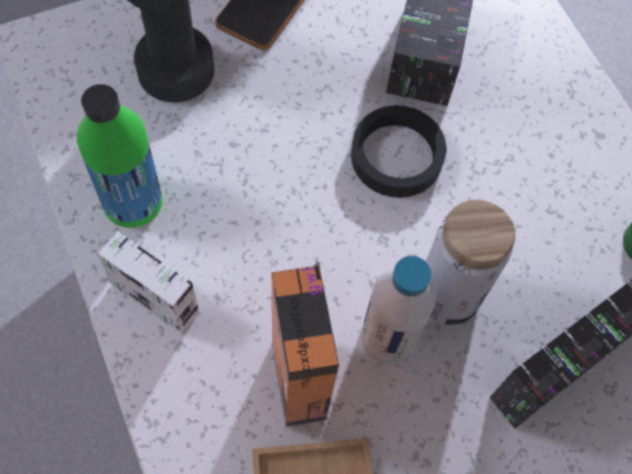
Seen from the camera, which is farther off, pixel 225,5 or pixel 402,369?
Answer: pixel 225,5
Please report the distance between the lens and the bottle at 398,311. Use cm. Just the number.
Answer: 72.3
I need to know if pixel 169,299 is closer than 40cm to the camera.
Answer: No
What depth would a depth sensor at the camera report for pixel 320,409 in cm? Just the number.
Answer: 77.0
